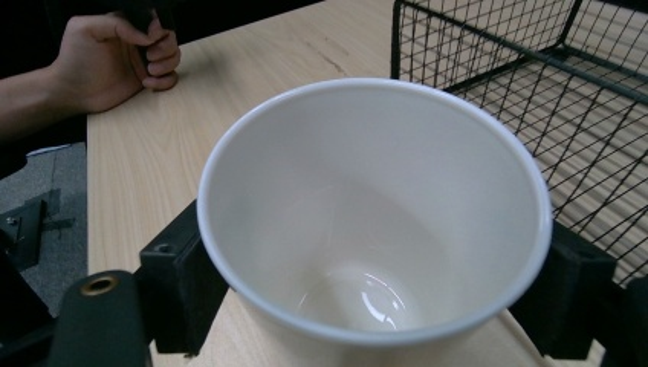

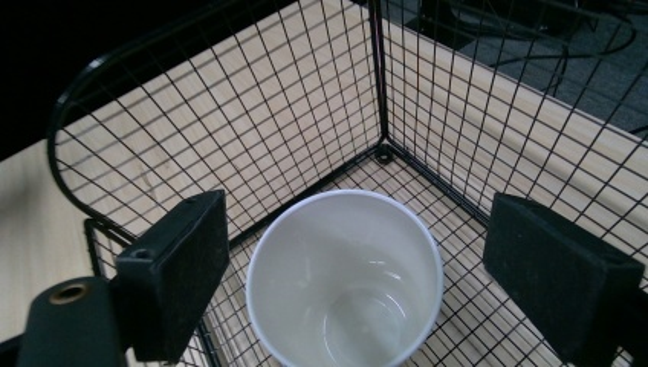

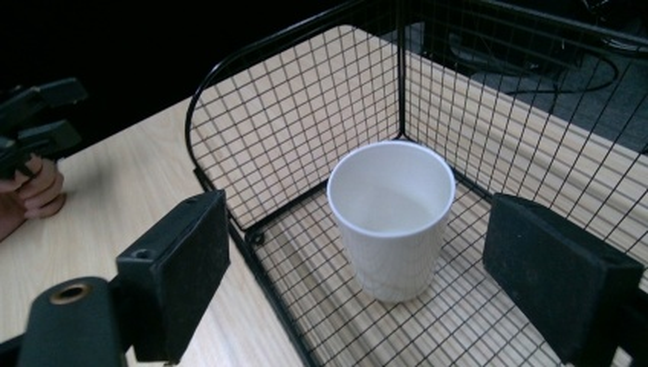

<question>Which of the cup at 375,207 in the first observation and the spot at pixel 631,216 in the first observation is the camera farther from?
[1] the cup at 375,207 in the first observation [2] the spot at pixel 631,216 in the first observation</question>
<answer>2</answer>
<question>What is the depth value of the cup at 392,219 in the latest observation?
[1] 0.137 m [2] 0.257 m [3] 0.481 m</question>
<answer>2</answer>
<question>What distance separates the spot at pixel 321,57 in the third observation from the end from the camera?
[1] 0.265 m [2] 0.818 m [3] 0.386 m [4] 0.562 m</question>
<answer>3</answer>
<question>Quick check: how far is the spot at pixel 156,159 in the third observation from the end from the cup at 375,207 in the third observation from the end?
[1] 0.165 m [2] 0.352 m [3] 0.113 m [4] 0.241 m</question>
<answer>4</answer>
